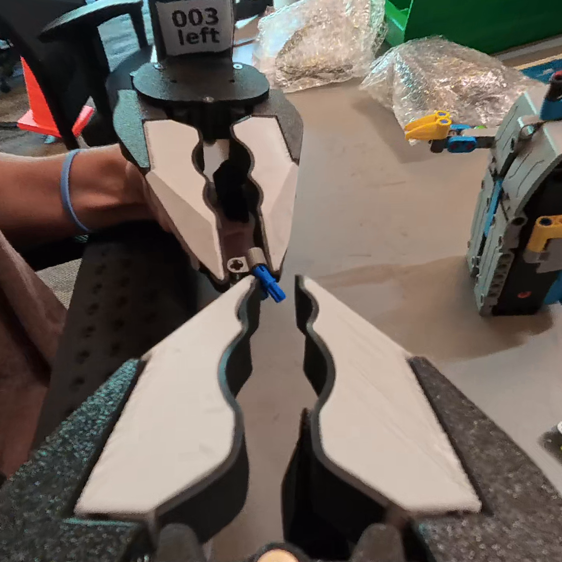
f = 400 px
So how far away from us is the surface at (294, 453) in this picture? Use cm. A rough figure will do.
22 cm

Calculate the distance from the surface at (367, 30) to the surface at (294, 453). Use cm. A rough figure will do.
46 cm

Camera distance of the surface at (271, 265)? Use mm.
155 mm

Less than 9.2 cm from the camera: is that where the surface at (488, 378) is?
no

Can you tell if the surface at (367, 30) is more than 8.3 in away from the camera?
yes

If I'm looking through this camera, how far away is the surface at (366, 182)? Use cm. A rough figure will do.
36 cm

